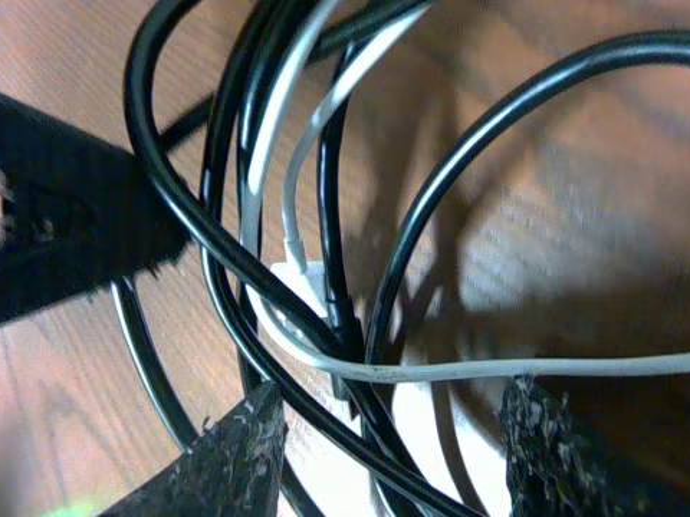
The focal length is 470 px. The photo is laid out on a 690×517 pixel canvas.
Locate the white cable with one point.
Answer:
(615, 364)

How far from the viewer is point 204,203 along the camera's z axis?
0.095 meters

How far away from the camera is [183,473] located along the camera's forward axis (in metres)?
0.062

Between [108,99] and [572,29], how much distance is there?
19.1 cm

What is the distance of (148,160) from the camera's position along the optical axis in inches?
3.20

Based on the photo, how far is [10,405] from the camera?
300 millimetres

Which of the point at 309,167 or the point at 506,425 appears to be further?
the point at 309,167

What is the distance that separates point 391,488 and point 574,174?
8.0cm

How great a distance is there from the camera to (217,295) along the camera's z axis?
3.87 inches

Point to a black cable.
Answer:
[495,122]

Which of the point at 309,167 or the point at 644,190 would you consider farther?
the point at 309,167

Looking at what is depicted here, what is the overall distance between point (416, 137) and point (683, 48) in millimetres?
54

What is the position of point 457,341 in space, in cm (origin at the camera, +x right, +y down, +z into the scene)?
(2.6, 1.9, 10.3)

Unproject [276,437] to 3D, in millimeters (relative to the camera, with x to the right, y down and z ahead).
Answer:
(-12, 33, 86)

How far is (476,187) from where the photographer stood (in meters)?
0.099

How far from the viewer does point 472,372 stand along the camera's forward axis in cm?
10.1

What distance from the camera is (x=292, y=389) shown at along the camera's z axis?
0.332 feet

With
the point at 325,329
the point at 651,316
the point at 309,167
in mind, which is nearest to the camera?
the point at 651,316

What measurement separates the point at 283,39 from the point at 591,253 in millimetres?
72
